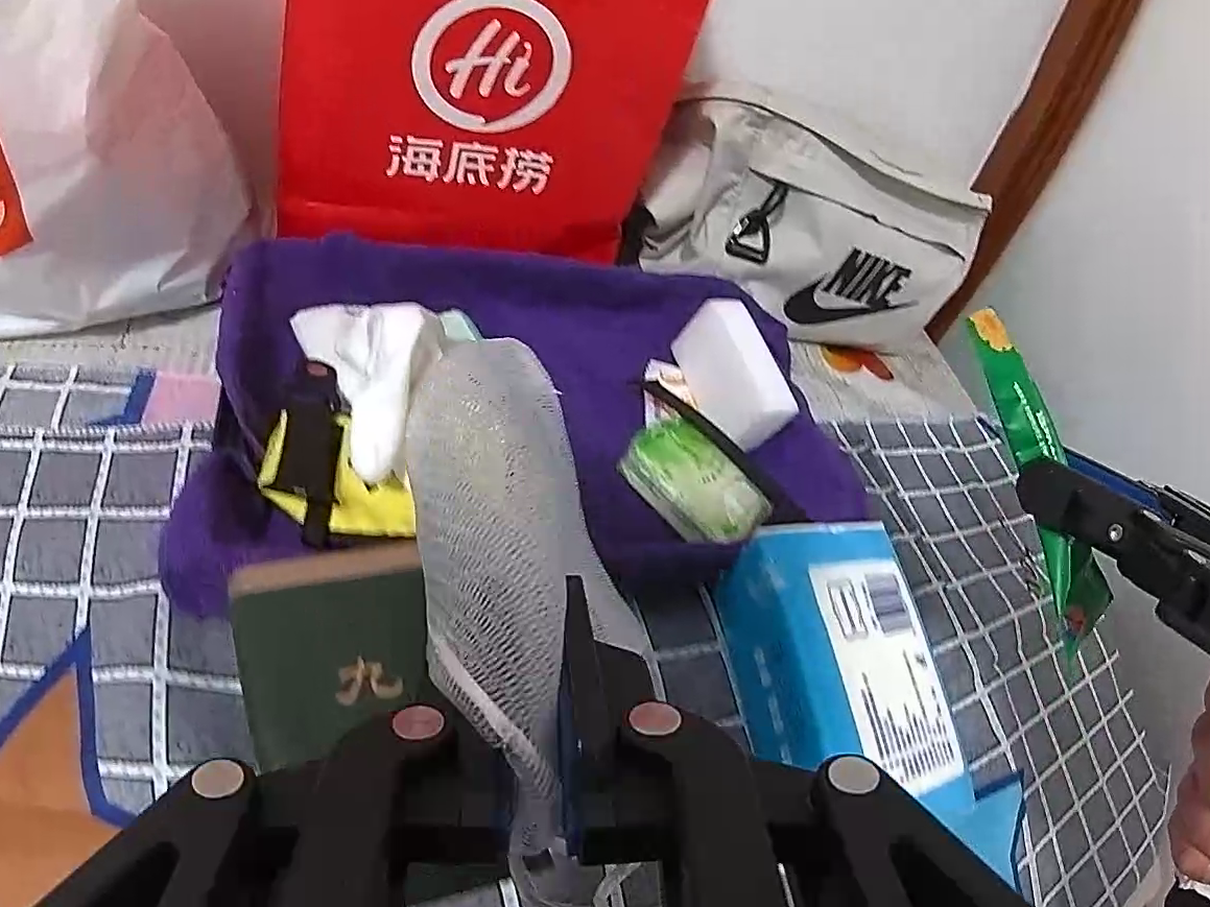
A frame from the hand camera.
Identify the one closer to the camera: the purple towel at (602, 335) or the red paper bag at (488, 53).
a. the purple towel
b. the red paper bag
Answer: b
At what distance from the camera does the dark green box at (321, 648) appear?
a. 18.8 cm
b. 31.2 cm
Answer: a
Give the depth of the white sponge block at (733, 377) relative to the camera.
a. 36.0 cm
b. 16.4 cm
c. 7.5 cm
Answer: a
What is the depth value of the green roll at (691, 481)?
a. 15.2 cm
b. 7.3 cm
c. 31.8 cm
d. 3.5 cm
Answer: c
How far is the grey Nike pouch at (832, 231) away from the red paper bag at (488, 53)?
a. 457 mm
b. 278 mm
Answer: b
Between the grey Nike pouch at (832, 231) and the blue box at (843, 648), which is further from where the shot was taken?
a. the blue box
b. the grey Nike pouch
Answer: b
